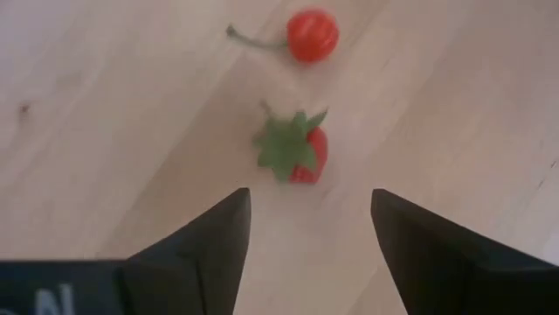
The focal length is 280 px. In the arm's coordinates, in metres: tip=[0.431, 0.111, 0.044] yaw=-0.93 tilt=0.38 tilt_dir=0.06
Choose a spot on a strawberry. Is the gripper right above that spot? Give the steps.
Strawberry: pixel (292, 141)
Where the gripper would land: (277, 184)
Gap right in the image ≈ 0.003 m
Gap up in the image ≈ 0.025 m
Image right, in the arm's axes = (cos(yaw), sin(yaw)) = (cos(-0.93), sin(-0.93)) = (0.598, -0.802)
Image up, in the arm's axes = (-sin(yaw), cos(yaw)) = (0.802, 0.598)
Move = gap right × image right + gap up × image up = 0.003 × (0.598, -0.802) + 0.025 × (0.802, 0.598) = (0.022, 0.013) m
Target = tip + move = (0.431, 0.111) + (0.022, 0.013) = (0.453, 0.124) m
Length of the move = √(0.022² + 0.013²) = 0.026 m
Lined up (within 0.02 m)? 0.026 ≥ 0.02, so no
